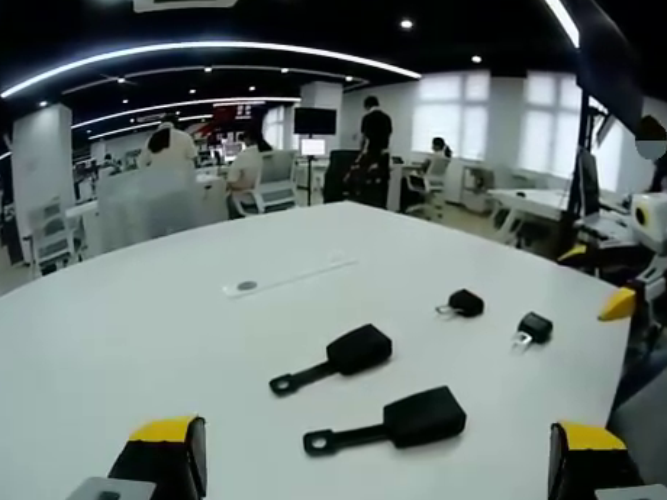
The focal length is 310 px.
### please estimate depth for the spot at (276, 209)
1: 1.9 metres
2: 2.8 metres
2

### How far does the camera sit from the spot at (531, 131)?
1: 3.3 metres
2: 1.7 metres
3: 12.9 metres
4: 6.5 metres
1

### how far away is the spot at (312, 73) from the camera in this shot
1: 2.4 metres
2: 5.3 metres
2

